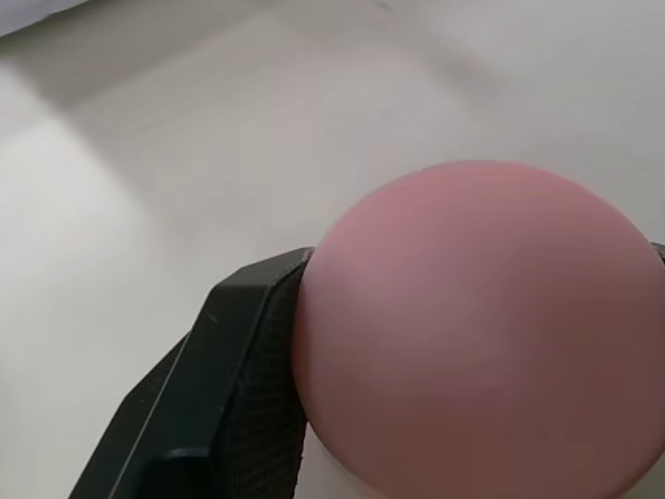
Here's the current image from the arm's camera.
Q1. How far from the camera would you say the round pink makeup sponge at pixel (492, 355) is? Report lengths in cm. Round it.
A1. 7

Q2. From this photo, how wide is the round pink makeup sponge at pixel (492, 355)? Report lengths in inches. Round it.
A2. 2

